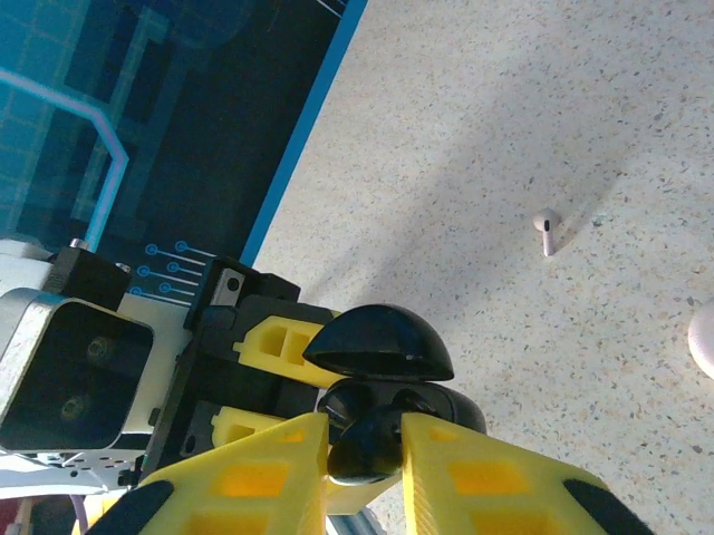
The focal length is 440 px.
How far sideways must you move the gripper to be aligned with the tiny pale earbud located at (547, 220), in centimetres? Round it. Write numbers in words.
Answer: right twelve centimetres
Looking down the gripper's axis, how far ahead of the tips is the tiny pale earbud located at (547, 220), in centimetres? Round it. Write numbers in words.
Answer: twenty-one centimetres
